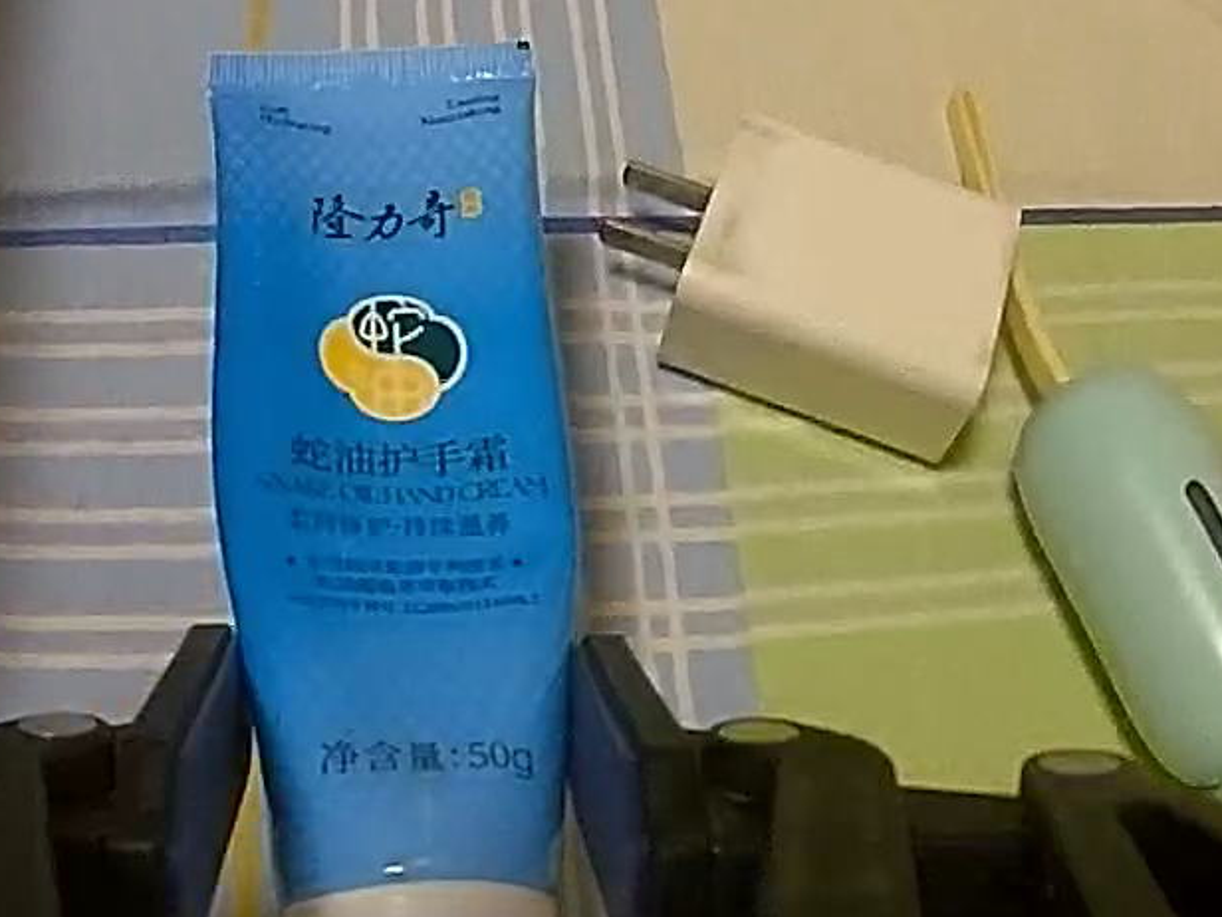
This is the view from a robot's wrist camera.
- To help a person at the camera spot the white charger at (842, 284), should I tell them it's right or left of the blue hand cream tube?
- Right
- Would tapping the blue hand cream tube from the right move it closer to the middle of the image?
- No
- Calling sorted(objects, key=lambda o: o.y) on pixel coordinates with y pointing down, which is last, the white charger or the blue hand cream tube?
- The blue hand cream tube
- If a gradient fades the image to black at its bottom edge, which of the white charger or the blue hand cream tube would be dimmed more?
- The blue hand cream tube
